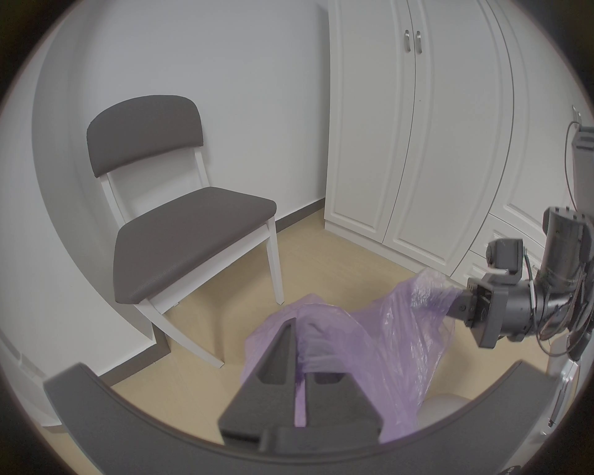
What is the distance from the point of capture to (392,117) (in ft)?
1.62

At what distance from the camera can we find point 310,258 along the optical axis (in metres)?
0.86

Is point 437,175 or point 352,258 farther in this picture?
point 352,258

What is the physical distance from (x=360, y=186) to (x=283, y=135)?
49.6 centimetres

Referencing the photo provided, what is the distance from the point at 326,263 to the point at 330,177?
1.576ft

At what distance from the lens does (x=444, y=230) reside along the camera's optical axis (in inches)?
21.52

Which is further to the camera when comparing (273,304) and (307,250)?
(307,250)

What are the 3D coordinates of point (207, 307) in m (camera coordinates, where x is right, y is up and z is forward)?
(-0.387, -0.301, 0.606)

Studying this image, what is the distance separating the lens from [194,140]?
1.456ft

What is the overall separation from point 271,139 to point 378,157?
1.743 ft

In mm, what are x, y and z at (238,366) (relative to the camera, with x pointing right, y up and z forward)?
(-195, -426, 427)

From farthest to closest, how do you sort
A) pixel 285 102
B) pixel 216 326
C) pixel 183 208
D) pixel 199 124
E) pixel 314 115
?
pixel 314 115
pixel 285 102
pixel 216 326
pixel 199 124
pixel 183 208

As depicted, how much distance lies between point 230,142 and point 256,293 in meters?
0.67

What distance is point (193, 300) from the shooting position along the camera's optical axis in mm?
628

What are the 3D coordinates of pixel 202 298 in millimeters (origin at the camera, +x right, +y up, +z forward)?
(-433, -274, 642)

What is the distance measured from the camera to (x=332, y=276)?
29.71 inches

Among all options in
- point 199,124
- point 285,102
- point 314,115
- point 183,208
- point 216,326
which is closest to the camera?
point 183,208

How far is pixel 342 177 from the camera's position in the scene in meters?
0.81

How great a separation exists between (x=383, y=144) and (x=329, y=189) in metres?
0.39

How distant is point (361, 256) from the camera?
0.86 metres

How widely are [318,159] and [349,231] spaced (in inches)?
22.13

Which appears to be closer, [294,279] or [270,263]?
[270,263]

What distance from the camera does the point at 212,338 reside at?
19.68 inches
